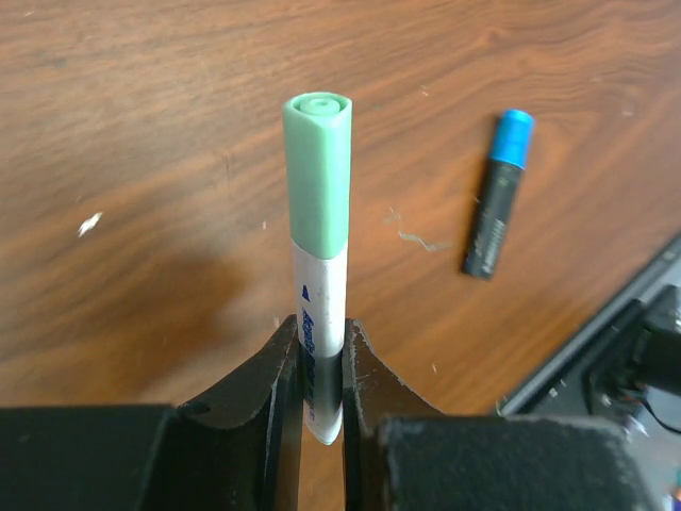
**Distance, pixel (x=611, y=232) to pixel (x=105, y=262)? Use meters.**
0.405 meters

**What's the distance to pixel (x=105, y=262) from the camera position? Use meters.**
0.152 meters

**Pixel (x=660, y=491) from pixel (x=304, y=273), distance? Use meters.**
0.728 meters

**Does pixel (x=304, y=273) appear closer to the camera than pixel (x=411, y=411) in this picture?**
No

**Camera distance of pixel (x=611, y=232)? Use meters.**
0.381 meters

